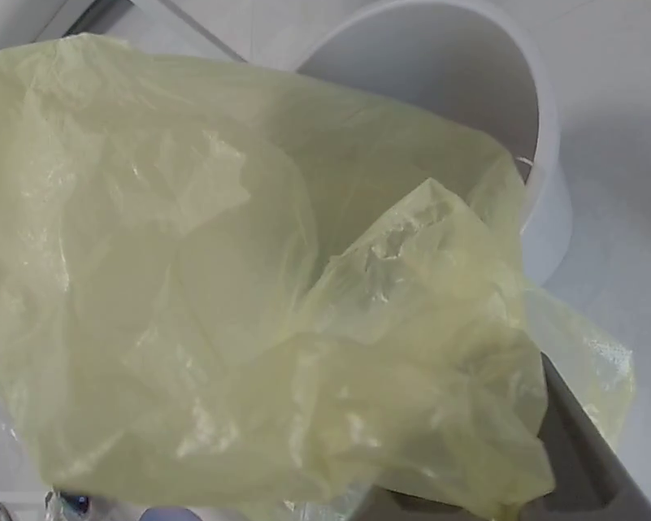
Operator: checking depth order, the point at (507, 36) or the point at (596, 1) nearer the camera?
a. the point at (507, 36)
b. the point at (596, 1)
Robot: a
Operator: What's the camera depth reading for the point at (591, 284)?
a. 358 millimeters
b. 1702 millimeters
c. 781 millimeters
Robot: a
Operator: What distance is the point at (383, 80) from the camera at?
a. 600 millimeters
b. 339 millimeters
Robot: b
